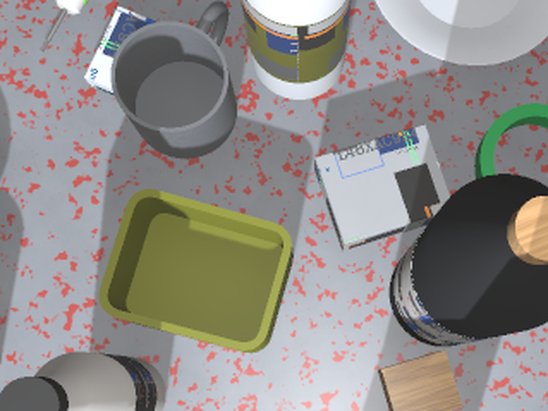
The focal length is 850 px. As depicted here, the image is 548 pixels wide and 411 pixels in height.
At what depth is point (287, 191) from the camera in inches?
27.62

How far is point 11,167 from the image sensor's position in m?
0.714

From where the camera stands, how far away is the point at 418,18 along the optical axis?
0.716 metres

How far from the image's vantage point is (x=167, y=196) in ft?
2.093

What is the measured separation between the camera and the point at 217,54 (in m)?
0.654

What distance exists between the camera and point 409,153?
658mm

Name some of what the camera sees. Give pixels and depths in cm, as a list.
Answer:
- bin [198, 270]: 68.9 cm
- bottle [83, 401]: 49.2 cm

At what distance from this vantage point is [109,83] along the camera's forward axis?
700 mm
